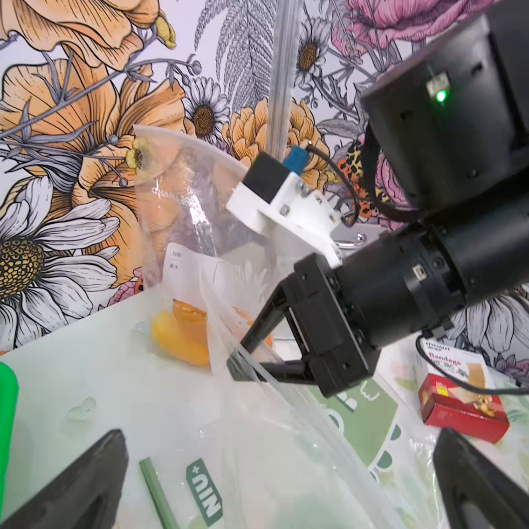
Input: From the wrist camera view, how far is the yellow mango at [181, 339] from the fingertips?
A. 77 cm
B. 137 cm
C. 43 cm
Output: C
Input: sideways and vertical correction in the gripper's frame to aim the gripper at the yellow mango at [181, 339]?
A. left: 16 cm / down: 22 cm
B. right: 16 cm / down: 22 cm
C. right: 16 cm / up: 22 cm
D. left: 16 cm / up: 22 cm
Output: A
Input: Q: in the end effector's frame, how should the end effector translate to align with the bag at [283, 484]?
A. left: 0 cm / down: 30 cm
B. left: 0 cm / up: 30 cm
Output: A
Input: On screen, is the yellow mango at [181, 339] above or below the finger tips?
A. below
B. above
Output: B
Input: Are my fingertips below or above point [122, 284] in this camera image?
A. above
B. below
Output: B
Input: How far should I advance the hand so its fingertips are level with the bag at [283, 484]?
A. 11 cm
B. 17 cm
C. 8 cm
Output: B
